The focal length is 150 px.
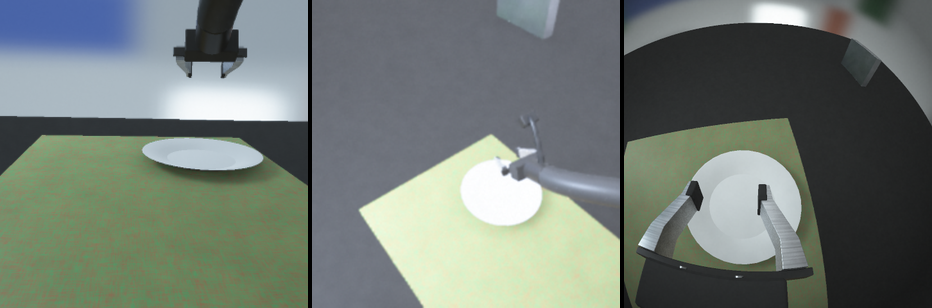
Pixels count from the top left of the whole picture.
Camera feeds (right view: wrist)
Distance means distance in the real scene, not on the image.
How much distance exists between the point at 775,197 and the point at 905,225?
1718mm

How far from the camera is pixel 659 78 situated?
1392mm

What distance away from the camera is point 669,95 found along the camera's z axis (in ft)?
4.12

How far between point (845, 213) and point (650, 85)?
2.69 metres

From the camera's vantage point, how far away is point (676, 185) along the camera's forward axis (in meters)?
0.28

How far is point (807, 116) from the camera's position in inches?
54.23

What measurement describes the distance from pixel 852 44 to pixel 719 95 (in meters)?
2.29

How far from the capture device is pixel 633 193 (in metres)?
0.24

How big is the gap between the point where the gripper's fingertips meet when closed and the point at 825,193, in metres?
1.06

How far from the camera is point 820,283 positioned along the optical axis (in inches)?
9.21

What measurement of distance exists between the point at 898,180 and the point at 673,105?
2.60m

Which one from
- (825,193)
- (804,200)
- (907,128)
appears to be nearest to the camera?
(804,200)

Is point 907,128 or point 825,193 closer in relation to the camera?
point 825,193

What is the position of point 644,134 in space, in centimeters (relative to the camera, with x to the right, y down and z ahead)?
(-130.3, -19.9, 99.7)

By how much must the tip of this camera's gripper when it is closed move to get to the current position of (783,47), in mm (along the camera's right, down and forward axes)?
(218, -1886, 1975)

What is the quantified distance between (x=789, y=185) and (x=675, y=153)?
0.30 m

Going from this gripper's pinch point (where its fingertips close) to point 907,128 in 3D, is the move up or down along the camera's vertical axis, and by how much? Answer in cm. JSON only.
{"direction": "up", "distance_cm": 44.3}

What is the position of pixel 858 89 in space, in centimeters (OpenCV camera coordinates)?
(124.2, -94.0, 184.7)

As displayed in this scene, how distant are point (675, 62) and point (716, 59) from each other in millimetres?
740

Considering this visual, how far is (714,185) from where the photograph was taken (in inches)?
11.55

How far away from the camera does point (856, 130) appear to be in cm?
142.8

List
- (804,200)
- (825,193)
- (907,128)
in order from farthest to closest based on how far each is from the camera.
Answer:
(907,128) → (825,193) → (804,200)

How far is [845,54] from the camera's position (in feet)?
6.54

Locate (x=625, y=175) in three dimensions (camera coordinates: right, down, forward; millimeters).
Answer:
(-432, 64, 247)
